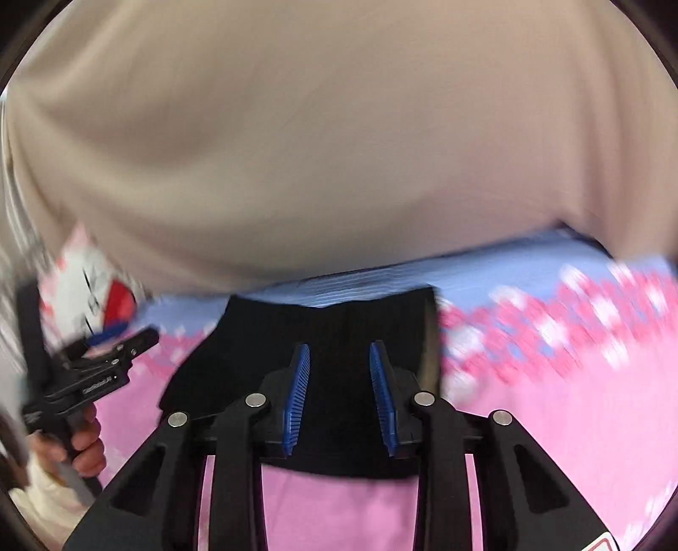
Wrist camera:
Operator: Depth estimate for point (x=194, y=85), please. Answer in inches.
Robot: 5.5 inches.
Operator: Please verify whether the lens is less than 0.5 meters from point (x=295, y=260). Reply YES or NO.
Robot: YES.
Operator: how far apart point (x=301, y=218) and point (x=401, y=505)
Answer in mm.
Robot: 261 millimeters.
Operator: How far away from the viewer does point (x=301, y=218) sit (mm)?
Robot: 232 millimeters.
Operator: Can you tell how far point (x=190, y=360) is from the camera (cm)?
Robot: 29.6 centimeters.
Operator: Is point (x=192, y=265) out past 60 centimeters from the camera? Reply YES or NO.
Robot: NO.
